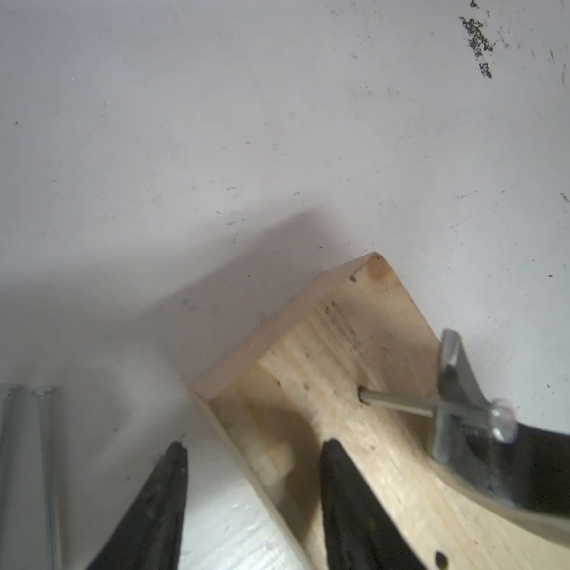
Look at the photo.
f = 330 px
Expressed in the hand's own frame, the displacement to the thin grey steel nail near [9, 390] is 7.8 centimeters left, 0.7 centimeters up and 1.6 centimeters forward.
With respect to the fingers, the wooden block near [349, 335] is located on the right.
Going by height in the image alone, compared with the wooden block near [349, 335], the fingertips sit lower.
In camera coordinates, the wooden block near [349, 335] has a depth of 10.8 centimeters.
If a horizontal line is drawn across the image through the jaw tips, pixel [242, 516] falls below it.
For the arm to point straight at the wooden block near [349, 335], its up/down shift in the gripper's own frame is 2.1 centimeters up.
